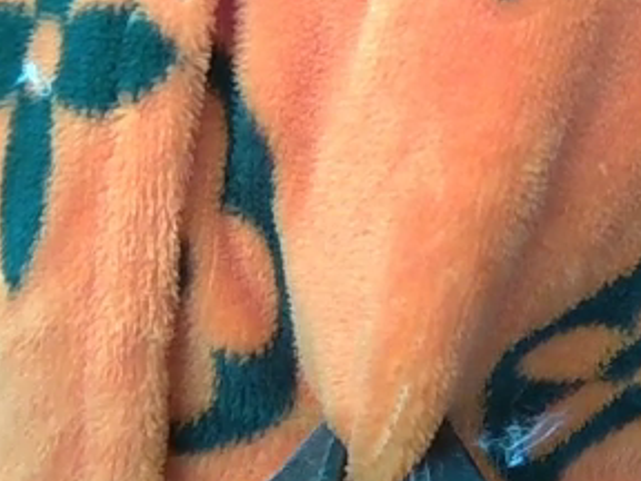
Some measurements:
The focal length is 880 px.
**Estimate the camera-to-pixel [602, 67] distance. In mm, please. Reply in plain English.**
Its depth is about 114 mm.

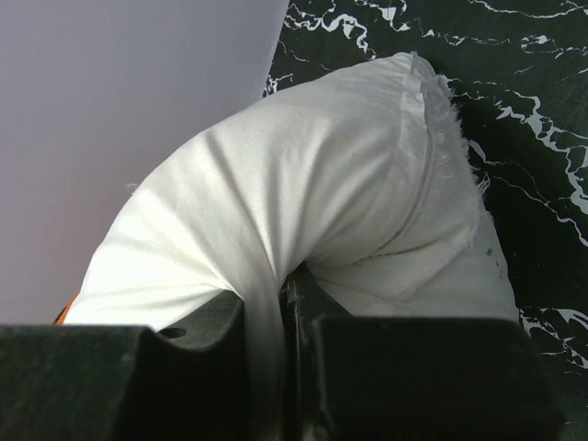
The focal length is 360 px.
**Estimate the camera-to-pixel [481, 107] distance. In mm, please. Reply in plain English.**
Its depth is about 319 mm.

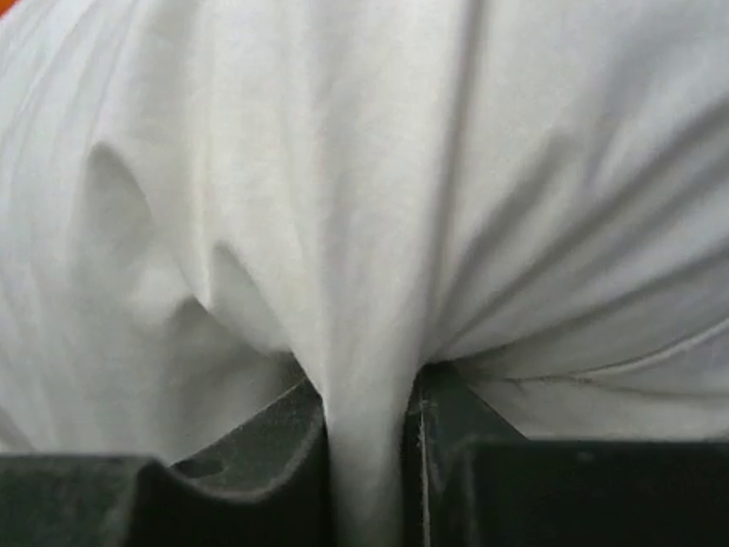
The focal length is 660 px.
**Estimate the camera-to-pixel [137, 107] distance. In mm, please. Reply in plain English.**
Its depth is about 128 mm.

